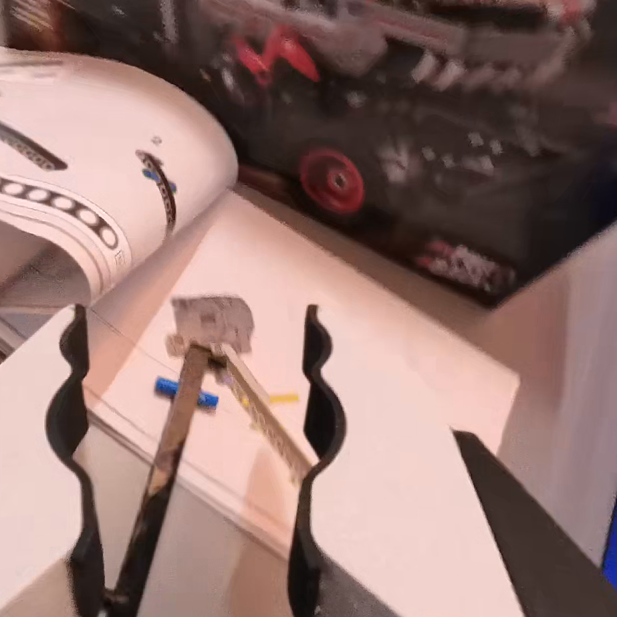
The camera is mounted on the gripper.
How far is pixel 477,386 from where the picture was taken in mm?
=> 254 mm
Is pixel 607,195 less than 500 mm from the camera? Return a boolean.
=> true
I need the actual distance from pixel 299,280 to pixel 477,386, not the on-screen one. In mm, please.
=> 90 mm
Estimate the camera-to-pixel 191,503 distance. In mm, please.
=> 176 mm
